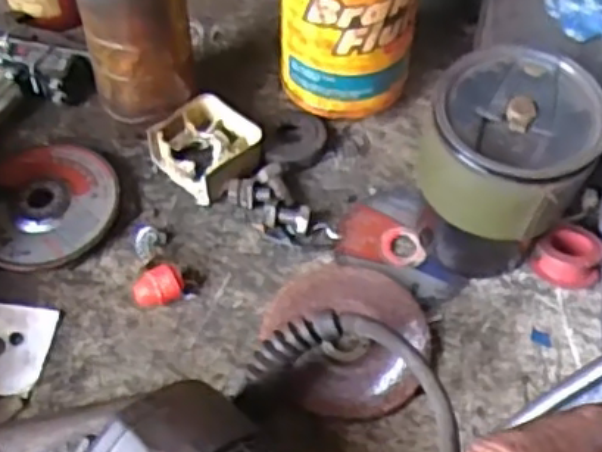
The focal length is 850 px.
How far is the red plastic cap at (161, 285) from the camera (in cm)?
48.9
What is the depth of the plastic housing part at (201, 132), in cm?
54.1
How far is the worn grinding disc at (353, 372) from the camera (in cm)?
47.2
